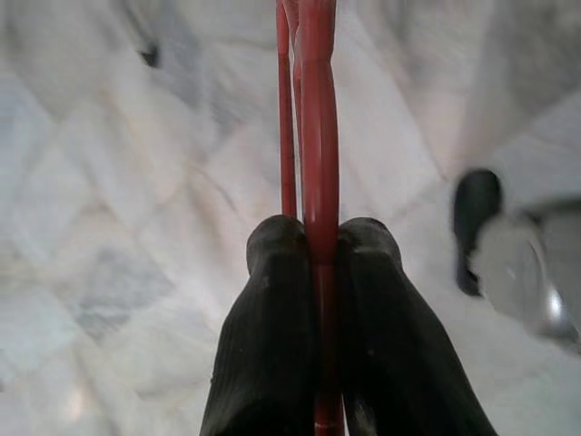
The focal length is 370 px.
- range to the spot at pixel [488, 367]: 591 mm
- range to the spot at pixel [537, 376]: 573 mm
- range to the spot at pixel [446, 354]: 60 mm
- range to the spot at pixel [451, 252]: 581 mm
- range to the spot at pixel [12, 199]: 837 mm
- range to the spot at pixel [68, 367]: 850 mm
